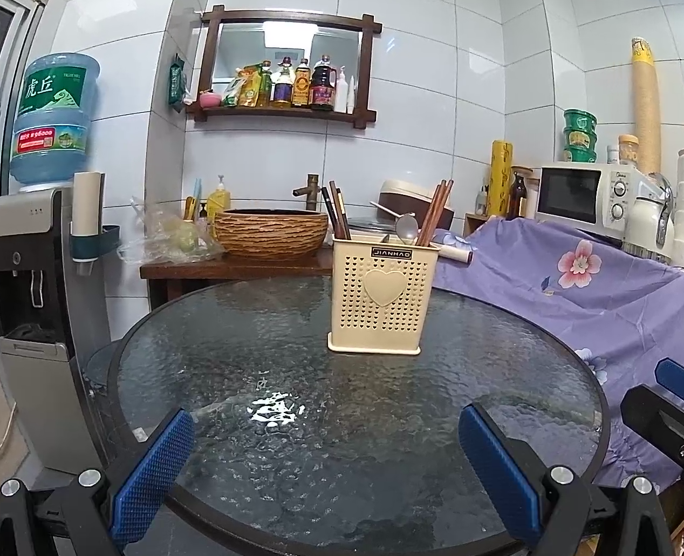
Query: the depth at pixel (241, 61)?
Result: The camera is 116.2 cm from pixel (241, 61).
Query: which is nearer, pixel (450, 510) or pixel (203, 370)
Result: Pixel (450, 510) is nearer.
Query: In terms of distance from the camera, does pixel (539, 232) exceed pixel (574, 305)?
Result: Yes
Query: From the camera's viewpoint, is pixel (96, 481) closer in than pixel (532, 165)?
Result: Yes
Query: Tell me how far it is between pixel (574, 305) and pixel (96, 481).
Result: It comes to 100.7 cm.
